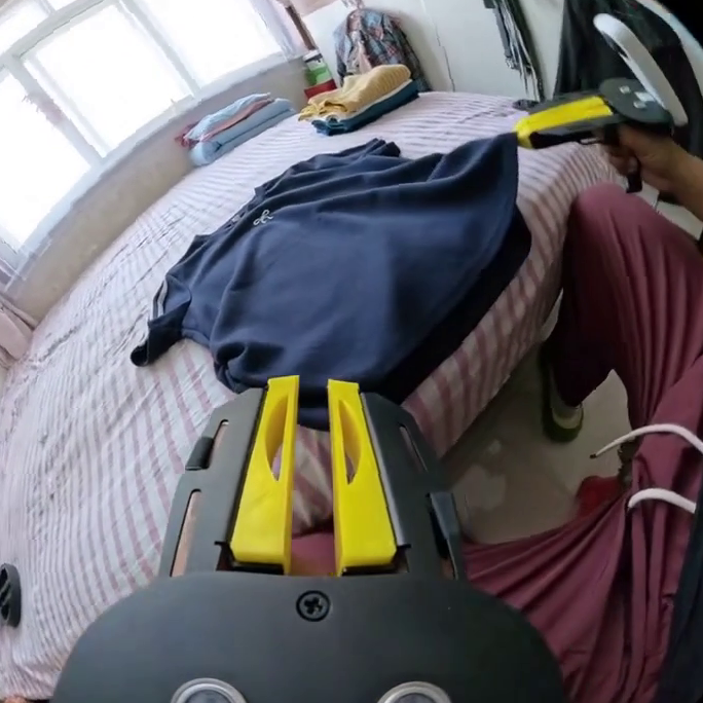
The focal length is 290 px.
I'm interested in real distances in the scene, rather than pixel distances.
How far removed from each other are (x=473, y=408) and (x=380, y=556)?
0.337 metres

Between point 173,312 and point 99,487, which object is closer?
point 99,487

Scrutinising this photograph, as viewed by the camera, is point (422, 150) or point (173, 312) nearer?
point (173, 312)

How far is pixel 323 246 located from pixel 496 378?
292 millimetres

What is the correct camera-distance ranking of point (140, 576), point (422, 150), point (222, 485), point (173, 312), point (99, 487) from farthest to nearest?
point (422, 150)
point (173, 312)
point (99, 487)
point (140, 576)
point (222, 485)

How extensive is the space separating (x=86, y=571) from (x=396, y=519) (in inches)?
16.99

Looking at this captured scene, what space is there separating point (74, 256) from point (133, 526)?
1822 mm

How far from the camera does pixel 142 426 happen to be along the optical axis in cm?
31.9

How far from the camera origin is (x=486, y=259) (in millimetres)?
274

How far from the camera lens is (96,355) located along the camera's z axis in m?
0.510

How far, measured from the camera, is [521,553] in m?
0.165

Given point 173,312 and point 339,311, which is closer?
point 339,311

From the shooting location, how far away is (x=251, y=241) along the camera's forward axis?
457 mm

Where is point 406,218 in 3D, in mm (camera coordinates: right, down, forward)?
(71, -164, 341)

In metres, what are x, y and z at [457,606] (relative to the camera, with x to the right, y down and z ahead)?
(0.024, 0.051, 0.043)

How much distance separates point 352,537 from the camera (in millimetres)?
62

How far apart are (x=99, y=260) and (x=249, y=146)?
3.191 feet

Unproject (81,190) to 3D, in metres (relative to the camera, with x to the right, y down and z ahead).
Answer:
(-1.511, -1.023, 1.068)

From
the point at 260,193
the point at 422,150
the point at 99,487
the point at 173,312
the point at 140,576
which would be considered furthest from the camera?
the point at 260,193

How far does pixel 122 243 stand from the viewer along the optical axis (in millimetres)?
1042

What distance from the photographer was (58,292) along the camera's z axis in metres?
1.129

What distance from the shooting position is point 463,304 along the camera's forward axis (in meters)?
0.272

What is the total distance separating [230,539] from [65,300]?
5.877 feet
